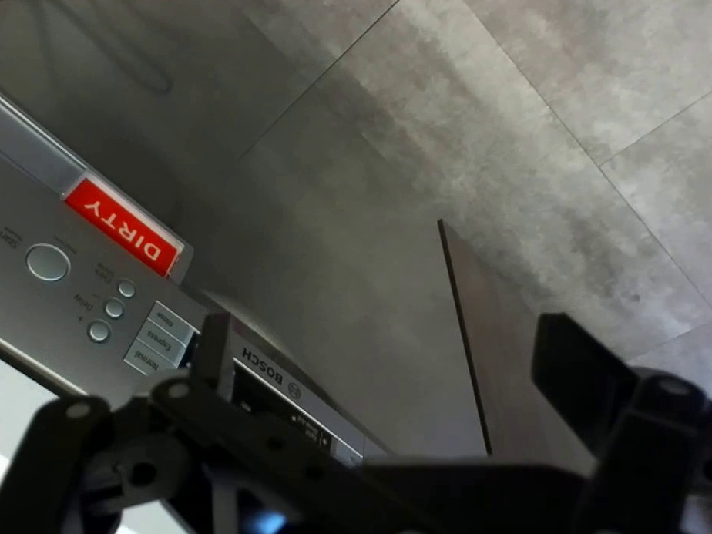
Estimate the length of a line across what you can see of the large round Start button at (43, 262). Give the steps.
Actual size ~ 2.1 cm
Edge pixels: (26, 262), (68, 262)
Size in pixels = 68 - 26 = 42 px
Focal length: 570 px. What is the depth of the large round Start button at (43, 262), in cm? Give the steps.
Distance from the camera = focal length * actual size / size in pixels = 570 * 2.1 / 42 = 28.5 cm
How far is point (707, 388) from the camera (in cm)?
111.7
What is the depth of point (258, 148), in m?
0.590
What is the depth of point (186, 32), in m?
0.645
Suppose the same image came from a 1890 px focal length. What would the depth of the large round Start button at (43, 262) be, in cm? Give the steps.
Distance from the camera = focal length * actual size / size in pixels = 1890 * 2.1 / 42 = 94.5 cm
